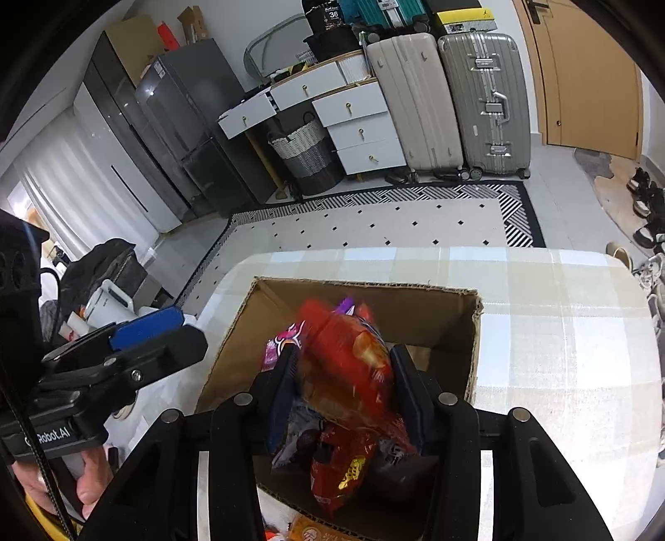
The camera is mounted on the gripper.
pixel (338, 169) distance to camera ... 58.7 in.
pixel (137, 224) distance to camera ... 94.9 in.
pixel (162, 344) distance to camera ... 3.6 in.
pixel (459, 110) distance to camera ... 32.9 in.
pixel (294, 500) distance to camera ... 4.3 in.
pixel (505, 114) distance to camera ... 29.2 in.
